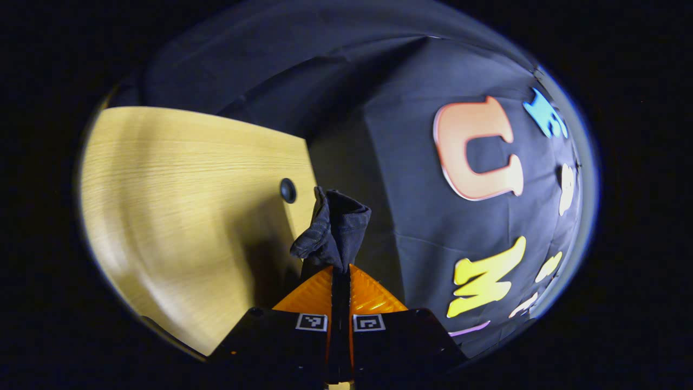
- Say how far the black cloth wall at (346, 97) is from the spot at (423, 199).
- Approximately 12.9 in.
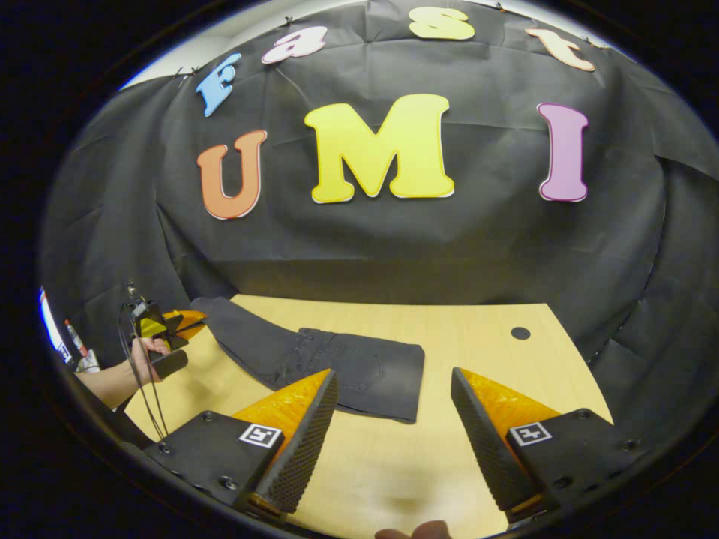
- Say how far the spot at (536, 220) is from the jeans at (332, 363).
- Approximately 25.1 in.
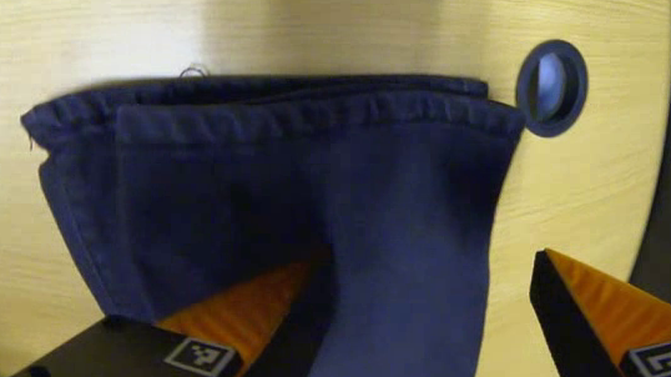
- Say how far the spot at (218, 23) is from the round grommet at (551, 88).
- Approximately 8.3 in.
